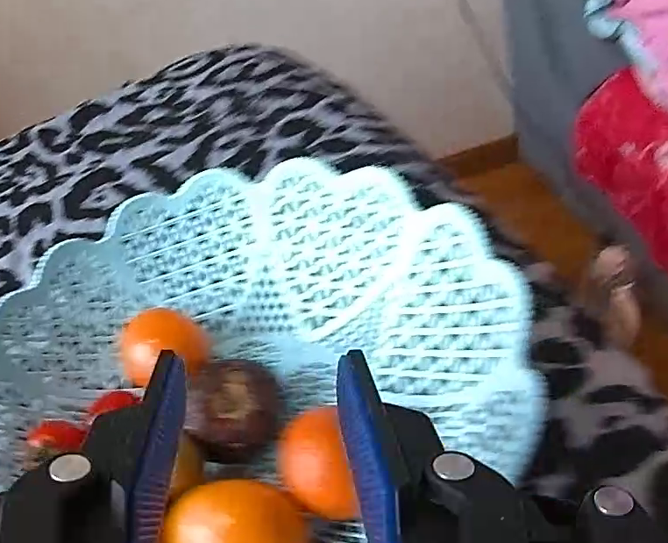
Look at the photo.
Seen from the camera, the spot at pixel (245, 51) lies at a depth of 0.510 metres.
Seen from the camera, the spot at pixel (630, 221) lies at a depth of 1.010 metres.
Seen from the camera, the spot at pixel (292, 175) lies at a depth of 0.242 metres.
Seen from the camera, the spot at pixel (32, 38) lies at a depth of 0.998 metres.
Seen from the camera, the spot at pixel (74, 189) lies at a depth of 0.373 metres.
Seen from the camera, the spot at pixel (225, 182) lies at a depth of 0.249 metres.
